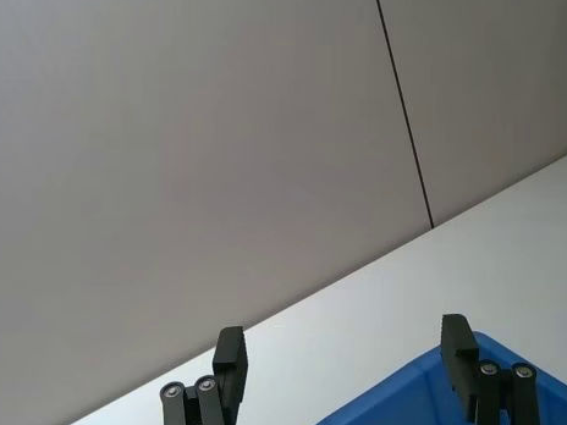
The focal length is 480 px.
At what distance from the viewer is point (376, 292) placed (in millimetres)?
549

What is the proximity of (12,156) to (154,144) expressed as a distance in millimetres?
123

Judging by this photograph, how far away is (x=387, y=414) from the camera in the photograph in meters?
0.314

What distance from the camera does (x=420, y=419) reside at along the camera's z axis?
0.326 meters

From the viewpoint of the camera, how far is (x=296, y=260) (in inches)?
22.97

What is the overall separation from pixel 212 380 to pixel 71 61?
38.5 cm

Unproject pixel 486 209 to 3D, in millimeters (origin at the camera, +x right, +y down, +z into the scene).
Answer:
(281, -4, 648)

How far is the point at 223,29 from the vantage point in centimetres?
48.9

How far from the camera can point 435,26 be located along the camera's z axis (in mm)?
584

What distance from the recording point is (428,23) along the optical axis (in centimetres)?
57.9

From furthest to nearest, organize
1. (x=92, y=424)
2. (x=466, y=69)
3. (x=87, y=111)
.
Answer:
(x=466, y=69) → (x=92, y=424) → (x=87, y=111)

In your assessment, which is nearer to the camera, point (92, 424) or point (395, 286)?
point (92, 424)

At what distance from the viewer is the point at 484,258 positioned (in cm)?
54.4

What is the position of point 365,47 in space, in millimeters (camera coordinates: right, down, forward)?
(98, -197, 555)

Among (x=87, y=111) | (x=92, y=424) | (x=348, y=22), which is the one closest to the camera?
(x=87, y=111)

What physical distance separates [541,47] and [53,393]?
75.0cm

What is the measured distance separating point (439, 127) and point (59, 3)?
1.502 feet

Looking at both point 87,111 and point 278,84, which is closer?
point 87,111

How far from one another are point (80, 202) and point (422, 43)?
43.5cm

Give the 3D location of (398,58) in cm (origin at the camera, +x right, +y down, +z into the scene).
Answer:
(14.3, -19.2, 57.5)

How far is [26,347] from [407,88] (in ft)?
1.649

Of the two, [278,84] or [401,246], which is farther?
[401,246]

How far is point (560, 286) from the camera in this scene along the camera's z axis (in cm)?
45.9
